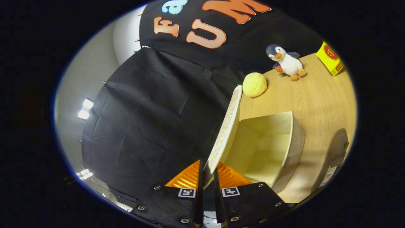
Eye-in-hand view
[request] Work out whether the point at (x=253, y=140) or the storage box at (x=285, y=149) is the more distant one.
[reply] point at (x=253, y=140)
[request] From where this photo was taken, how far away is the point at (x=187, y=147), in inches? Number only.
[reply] 34.2
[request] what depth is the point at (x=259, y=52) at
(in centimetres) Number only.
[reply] 53.6
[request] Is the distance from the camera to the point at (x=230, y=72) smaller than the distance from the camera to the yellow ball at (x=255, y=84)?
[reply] no
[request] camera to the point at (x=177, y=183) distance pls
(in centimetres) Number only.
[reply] 8.0
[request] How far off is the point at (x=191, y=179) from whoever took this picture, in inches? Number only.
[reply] 3.5
